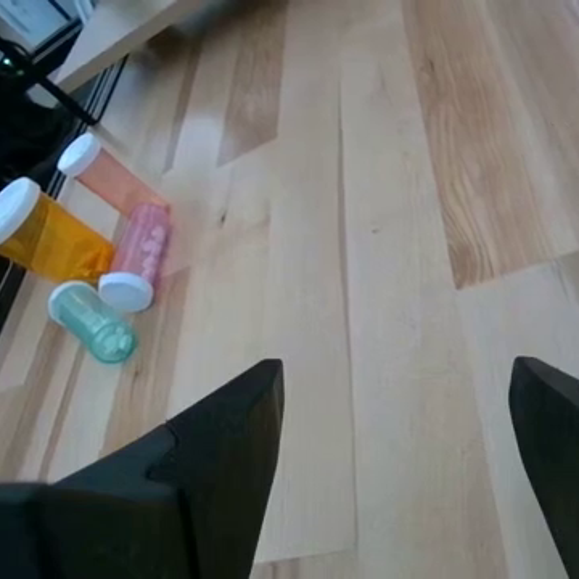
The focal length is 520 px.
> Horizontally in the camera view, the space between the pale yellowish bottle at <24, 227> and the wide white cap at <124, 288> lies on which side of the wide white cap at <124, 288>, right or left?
left
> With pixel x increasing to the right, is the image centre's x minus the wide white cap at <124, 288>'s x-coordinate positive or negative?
positive
